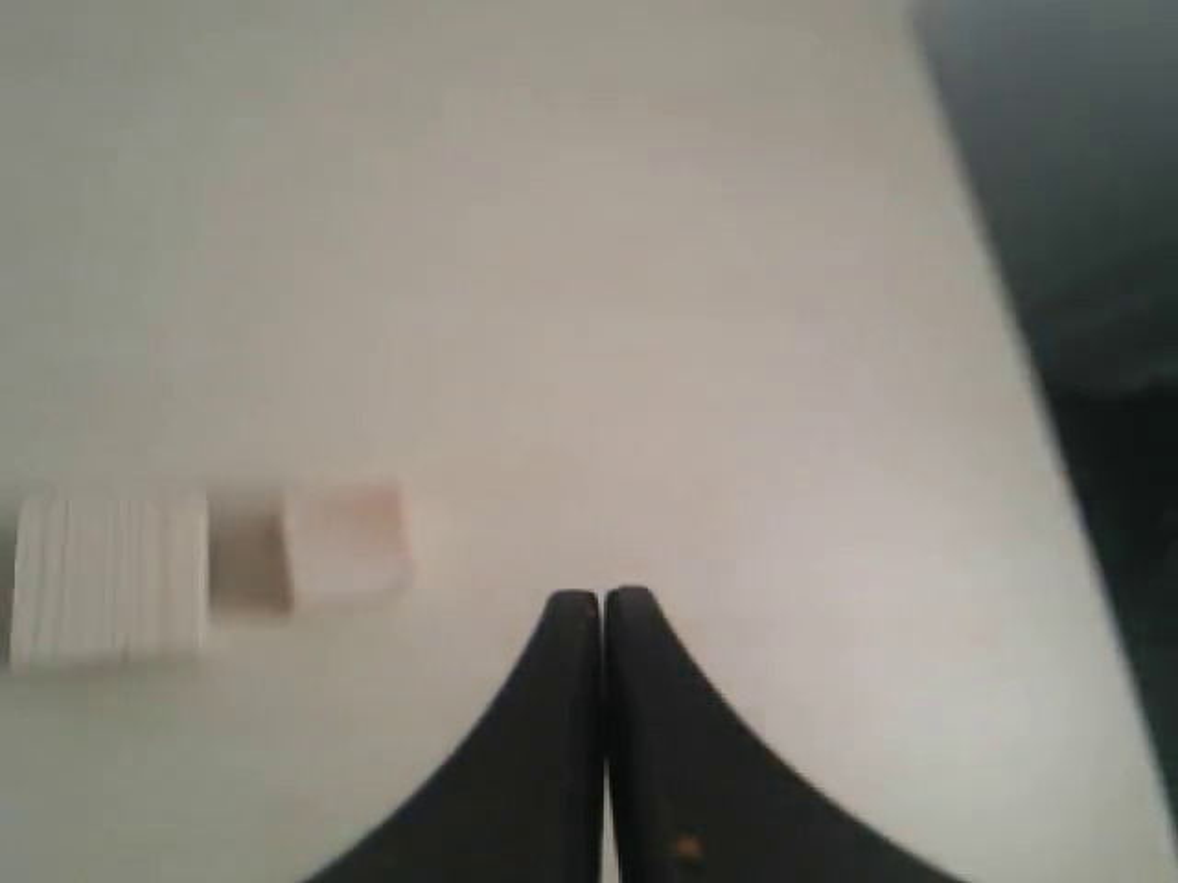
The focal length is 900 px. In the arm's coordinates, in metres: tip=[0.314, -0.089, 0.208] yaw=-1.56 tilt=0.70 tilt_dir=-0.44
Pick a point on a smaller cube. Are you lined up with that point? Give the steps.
Smaller cube: at (345, 545)
Where the gripper would land if lowered straight down: (352, 651)
Error right in the picture ≈ -0.011 m
Error up in the picture ≈ 0.032 m
Picture right, in the arm's axes = (cos(yaw), sin(yaw)) = (cos(-1.56), sin(-1.56)) = (0.011, -1.000)
Picture up, in the arm's axes = (-sin(yaw), cos(yaw)) = (1.000, 0.011)
Move = error right × picture right + error up × picture up = -0.011 × (0.011, -1.000) + 0.032 × (1.000, 0.011) = (0.032, 0.011) m
Goal = tip + move = (0.314, -0.089) + (0.032, 0.011) = (0.346, -0.078) m
Distance to move = √(0.032² + 0.011²) = 0.034 m
Lined up (within 0.02 m)? 0.034 ≥ 0.02, so no
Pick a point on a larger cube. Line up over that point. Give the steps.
Larger cube: at (111, 576)
Where the gripper would land if lowered straight down: (352, 651)
Error right in the picture ≈ -0.076 m
Error up in the picture ≈ 0.021 m
Picture right, in the arm's axes = (cos(yaw), sin(yaw)) = (cos(-1.56), sin(-1.56)) = (0.011, -1.000)
Picture up, in the arm's axes = (-sin(yaw), cos(yaw)) = (1.000, 0.011)
Move = error right × picture right + error up × picture up = -0.076 × (0.011, -1.000) + 0.021 × (1.000, 0.011) = (0.020, 0.076) m
Goal = tip + move = (0.314, -0.089) + (0.020, 0.076) = (0.334, -0.013) m
Distance to move = √(0.020² + 0.076²) = 0.079 m
Lined up to begin with (within 0.02 m)? 0.079 ≥ 0.02, so no
